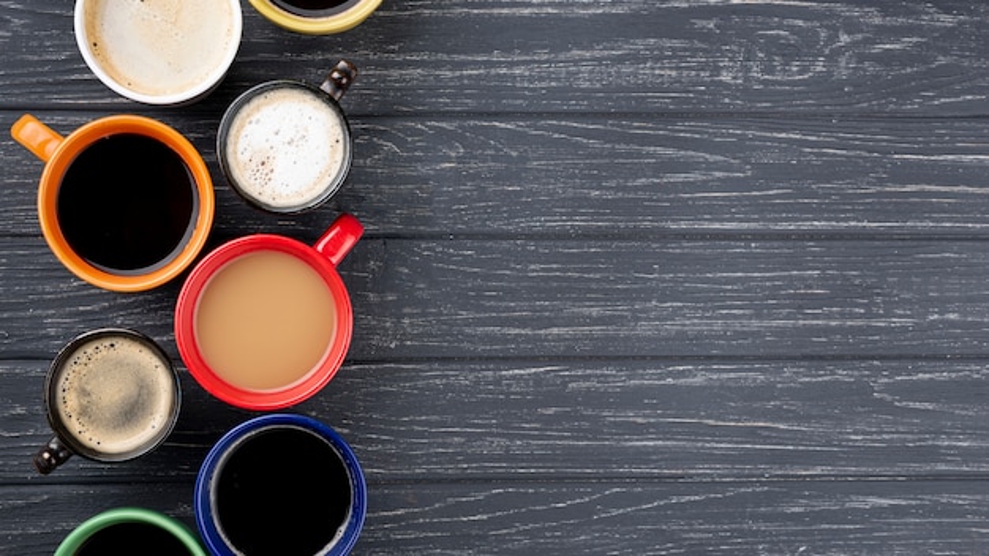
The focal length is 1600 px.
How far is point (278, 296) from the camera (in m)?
0.843
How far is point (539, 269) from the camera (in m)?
0.883
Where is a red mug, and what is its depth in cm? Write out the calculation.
Location: (267, 318)
Opposite edges: (201, 384), (359, 221)
Size in pixels = sqrt((359 - 201)^2 + (384 - 221)^2) = 227 px
Real size ≈ 11.9 cm
Distance = focal length * real size / size in pixels = 1600 * 11.9 / 227 = 83.9 cm
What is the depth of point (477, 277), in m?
0.880
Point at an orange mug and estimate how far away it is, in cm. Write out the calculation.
Location: (120, 199)
Opposite edges: (16, 122), (196, 255)
Size in pixels = sqrt((196 - 16)^2 + (255 - 122)^2) = 224 px
Real size ≈ 11.6 cm
Distance = focal length * real size / size in pixels = 1600 * 11.6 / 224 = 82.9 cm
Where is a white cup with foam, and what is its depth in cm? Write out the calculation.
Location: (288, 142)
Opposite edges: (240, 195), (354, 67)
Size in pixels = sqrt((354 - 240)^2 + (195 - 67)^2) = 171 px
Real size ≈ 9.0 cm
Distance = focal length * real size / size in pixels = 1600 * 9.0 / 171 = 84.2 cm
